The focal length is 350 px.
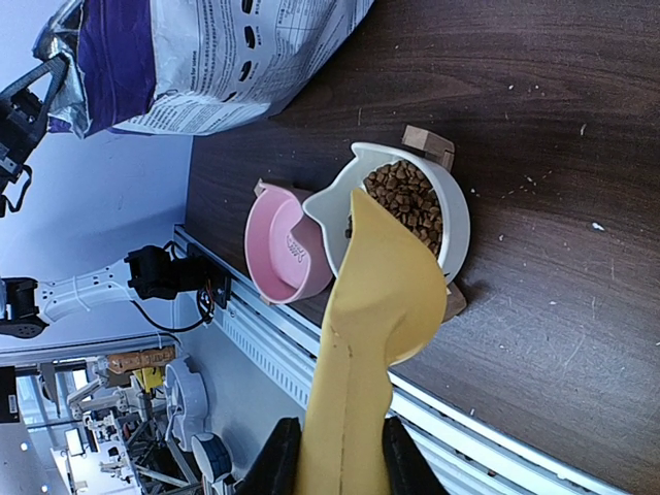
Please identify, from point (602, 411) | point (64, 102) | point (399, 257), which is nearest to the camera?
point (399, 257)

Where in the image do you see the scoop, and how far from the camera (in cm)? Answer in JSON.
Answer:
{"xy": [376, 309], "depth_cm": 11.4}

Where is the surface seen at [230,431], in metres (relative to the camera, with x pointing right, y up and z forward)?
(-0.216, -0.384, 0.630)

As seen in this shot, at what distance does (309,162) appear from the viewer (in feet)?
1.35

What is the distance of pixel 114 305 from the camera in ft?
2.32

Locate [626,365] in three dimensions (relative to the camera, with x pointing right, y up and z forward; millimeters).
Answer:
(204, -84, 175)

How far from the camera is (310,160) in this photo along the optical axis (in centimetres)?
41.0

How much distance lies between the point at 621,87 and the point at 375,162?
208mm

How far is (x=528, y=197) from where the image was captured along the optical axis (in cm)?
23.2

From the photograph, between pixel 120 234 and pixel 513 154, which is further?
pixel 120 234

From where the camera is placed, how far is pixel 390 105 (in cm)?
32.0

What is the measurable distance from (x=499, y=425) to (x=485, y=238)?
6.26 inches

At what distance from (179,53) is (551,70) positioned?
0.867 feet

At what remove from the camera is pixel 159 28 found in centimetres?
17.3

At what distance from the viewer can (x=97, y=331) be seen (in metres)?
0.69

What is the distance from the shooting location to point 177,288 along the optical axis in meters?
0.57

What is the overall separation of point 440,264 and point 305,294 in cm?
16.7

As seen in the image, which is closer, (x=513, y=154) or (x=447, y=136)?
(x=513, y=154)
